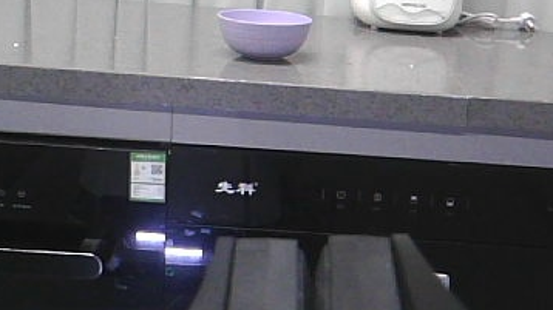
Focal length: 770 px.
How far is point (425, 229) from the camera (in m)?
0.987
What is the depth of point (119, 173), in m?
0.959
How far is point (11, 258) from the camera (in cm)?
94.1
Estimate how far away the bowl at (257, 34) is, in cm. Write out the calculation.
True size ≈ 11.2 cm
Endpoints: (223, 34), (306, 34)
Size in pixels = 306 − 223 = 83 px
Depth = focal length × true size / size in pixels = 770 × 11.2 / 83 = 103.9 cm
